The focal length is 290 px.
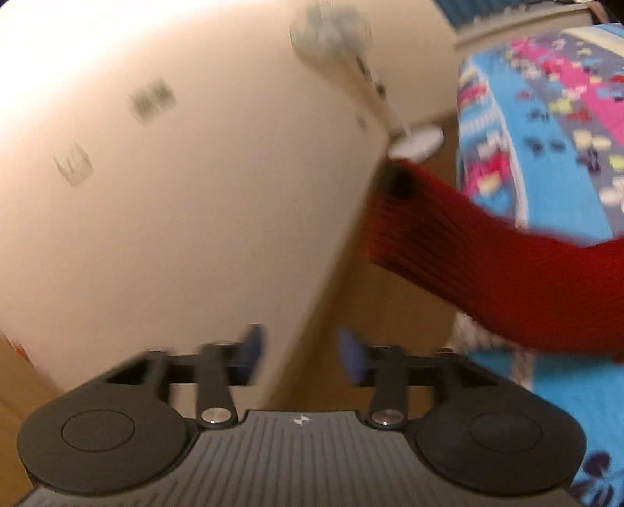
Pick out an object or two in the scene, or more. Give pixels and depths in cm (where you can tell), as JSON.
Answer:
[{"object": "red sleeve", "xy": [468, 249]}, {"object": "pale wall", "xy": [176, 175], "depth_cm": 83.3}, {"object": "striped cover", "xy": [545, 117]}]

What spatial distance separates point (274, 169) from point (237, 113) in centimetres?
27.9

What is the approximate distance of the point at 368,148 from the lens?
1.599 metres

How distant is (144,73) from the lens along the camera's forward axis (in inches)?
29.35

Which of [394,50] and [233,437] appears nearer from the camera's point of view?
[233,437]

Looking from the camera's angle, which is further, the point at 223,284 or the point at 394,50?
the point at 394,50

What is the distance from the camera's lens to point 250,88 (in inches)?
42.15

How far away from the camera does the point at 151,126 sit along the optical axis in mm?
775

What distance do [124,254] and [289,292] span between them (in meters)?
0.605

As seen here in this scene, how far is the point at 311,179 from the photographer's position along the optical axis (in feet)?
4.101

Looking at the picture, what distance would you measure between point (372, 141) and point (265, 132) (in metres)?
0.822

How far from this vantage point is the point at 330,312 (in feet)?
3.894

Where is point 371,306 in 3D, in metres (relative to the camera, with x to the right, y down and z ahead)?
(0.256, 0.169, 1.071)

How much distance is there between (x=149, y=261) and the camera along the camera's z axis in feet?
2.483

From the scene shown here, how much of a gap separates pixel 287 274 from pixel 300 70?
42.72 inches

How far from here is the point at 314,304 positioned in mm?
1169

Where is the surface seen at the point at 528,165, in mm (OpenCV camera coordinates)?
(339, -145, 323)

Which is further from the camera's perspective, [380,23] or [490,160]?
[380,23]
